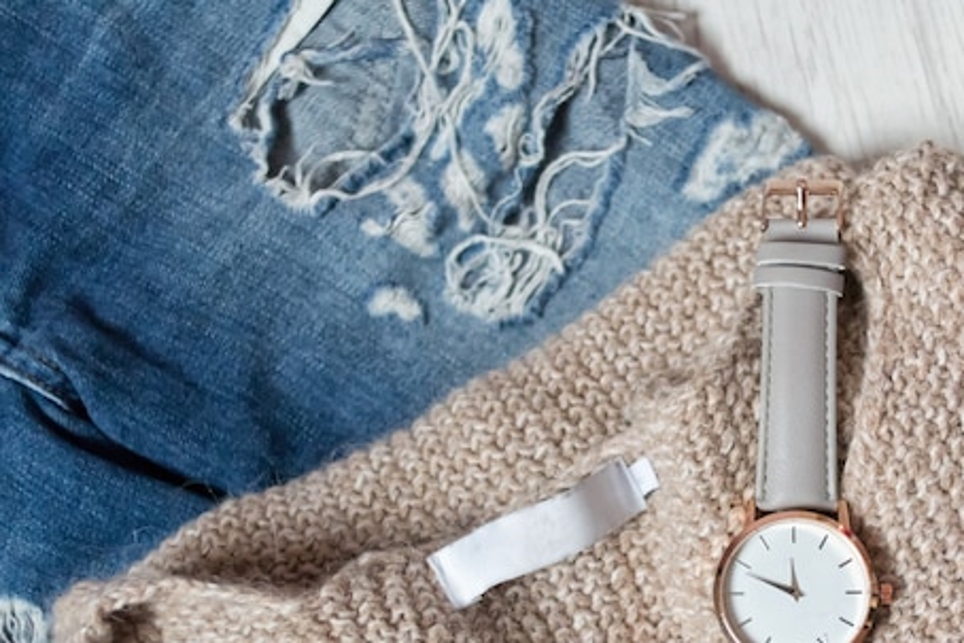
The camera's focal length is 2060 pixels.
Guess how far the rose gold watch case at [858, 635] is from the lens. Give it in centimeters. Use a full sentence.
The rose gold watch case at [858, 635] has a depth from the camera of 48.2 centimeters.
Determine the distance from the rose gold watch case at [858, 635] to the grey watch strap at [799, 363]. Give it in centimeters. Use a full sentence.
The rose gold watch case at [858, 635] and the grey watch strap at [799, 363] are 6.6 centimeters apart.
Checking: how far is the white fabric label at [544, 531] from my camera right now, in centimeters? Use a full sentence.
The picture puts the white fabric label at [544, 531] at a depth of 49.5 centimeters.
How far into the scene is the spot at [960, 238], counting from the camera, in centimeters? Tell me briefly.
The depth of the spot at [960, 238] is 48.9 centimeters.
